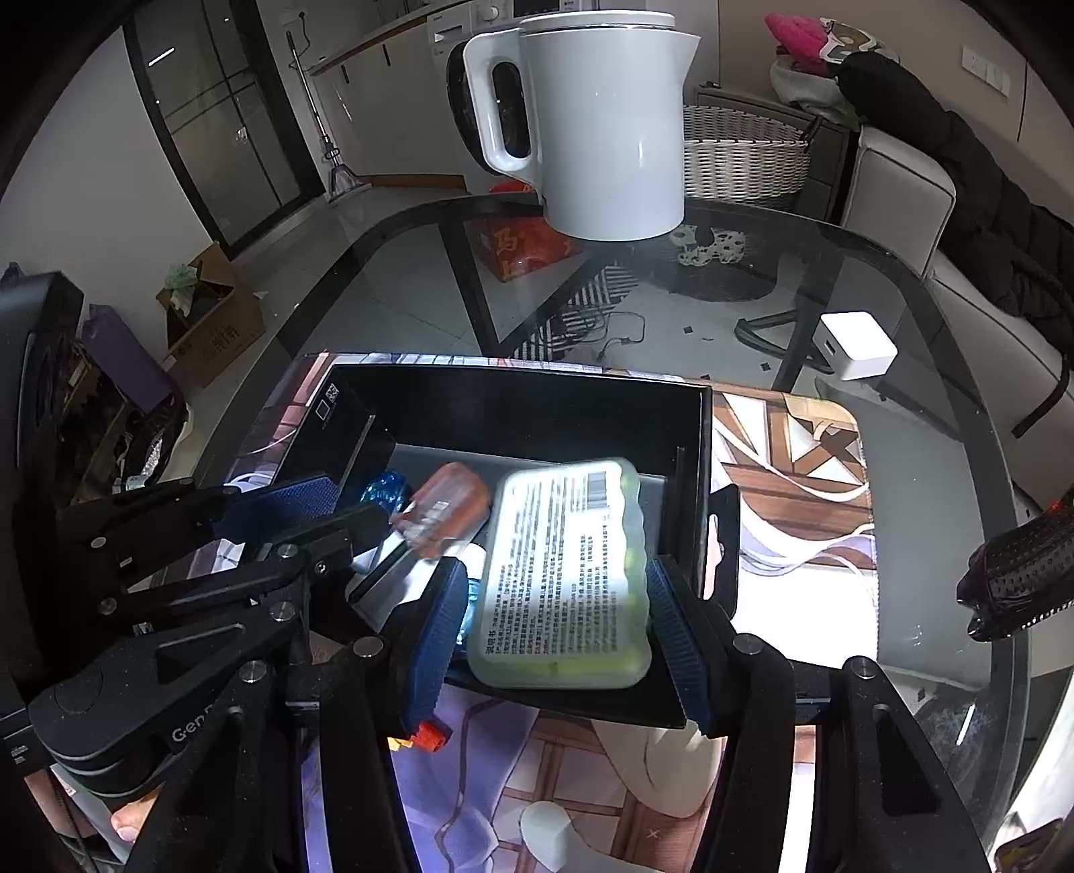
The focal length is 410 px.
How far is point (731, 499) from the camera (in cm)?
13.2
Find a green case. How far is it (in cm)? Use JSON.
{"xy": [571, 570], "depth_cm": 11.0}
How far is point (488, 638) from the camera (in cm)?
10.4
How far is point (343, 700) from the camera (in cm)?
5.7
